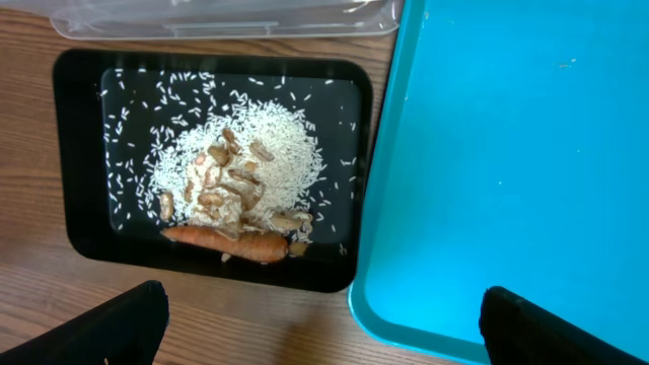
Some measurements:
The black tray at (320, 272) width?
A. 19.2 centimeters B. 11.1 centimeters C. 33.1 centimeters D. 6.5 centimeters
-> A
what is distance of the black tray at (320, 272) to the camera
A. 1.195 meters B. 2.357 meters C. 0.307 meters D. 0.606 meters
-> C
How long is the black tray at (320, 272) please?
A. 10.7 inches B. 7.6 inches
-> A
